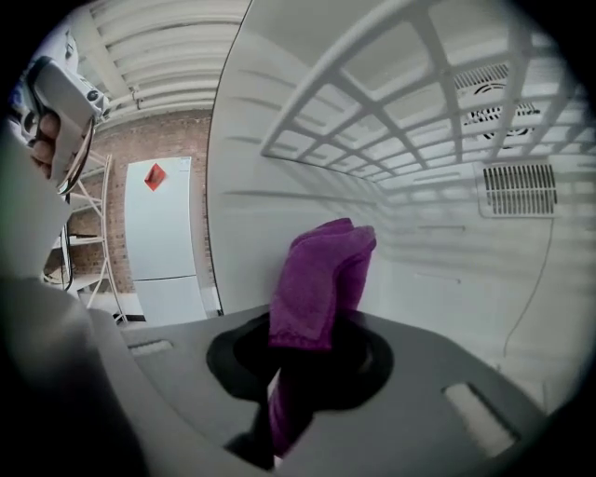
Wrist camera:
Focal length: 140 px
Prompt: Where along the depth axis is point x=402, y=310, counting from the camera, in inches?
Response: 6.4 inches

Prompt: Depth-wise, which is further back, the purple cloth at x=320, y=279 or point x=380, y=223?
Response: point x=380, y=223

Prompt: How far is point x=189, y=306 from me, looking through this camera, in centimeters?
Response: 74.8 centimeters

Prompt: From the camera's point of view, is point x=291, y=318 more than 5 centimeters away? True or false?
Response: true

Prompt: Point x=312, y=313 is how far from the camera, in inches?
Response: 2.9 inches

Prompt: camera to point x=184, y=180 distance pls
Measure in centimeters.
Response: 71.7 centimeters

